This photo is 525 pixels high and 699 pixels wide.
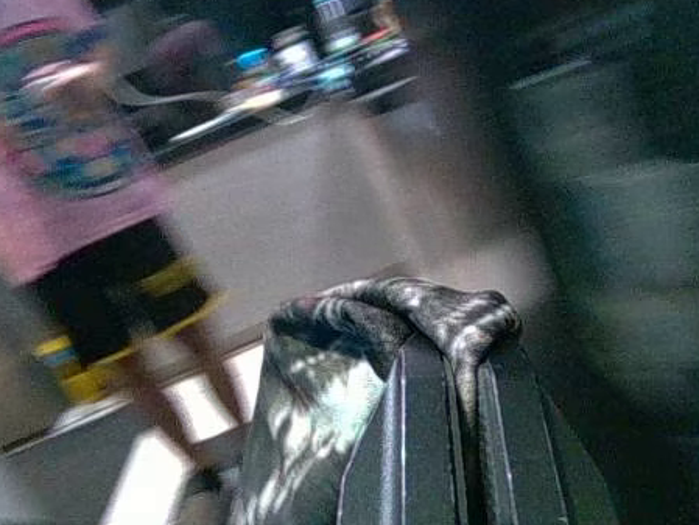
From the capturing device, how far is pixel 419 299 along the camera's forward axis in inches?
3.92

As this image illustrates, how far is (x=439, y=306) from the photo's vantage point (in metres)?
0.095

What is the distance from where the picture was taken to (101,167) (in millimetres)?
1060

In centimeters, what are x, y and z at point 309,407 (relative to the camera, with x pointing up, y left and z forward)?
(-2.9, 0.8, 12.9)

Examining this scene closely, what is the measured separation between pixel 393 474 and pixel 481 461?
12 millimetres

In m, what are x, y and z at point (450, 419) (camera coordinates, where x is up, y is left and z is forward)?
(-0.020, -0.013, 0.078)

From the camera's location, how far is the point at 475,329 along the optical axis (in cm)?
8.7

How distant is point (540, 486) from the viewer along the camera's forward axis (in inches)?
2.70

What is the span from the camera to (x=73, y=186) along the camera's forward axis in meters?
1.055

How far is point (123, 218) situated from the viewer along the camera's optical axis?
1.094 m

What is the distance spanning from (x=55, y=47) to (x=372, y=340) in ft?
3.401

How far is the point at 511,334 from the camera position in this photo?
0.090 m

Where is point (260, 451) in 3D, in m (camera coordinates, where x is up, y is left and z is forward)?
(-0.040, 0.019, 0.136)

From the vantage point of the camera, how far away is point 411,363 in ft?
0.284
